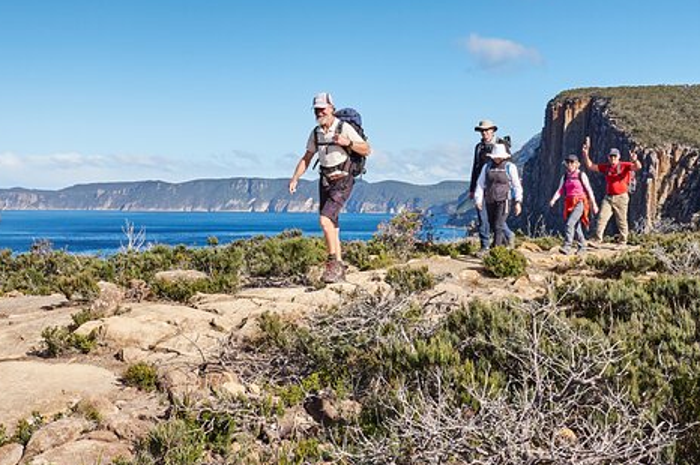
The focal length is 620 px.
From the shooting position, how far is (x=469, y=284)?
803 centimetres

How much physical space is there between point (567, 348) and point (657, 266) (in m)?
4.21

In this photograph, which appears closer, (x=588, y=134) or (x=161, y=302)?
(x=161, y=302)

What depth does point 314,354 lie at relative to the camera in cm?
538

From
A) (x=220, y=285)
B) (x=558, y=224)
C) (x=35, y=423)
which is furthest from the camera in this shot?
(x=558, y=224)

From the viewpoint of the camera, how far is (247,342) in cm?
592

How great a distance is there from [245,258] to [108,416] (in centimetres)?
549

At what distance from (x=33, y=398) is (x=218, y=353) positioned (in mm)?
1543

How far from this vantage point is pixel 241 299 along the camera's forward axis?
24.7 feet

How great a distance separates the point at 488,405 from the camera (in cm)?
357

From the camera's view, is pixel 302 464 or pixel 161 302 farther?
pixel 161 302

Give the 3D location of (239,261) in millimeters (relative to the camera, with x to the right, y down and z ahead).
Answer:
(-1730, 466, 9656)

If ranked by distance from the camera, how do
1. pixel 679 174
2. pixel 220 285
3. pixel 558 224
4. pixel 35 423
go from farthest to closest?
pixel 558 224
pixel 679 174
pixel 220 285
pixel 35 423

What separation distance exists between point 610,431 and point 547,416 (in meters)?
0.47

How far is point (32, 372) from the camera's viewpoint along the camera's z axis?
548cm

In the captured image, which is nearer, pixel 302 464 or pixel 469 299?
pixel 302 464

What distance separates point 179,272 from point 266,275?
1.42 metres

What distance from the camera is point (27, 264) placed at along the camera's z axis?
12.0 meters

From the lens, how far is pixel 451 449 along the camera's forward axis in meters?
3.45

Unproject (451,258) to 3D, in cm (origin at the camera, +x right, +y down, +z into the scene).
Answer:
(166, 44, 1011)

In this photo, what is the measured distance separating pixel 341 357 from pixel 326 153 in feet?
9.56

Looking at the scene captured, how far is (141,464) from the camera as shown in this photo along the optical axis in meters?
3.88

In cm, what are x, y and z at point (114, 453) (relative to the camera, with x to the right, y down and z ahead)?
(-159, 150, 414)
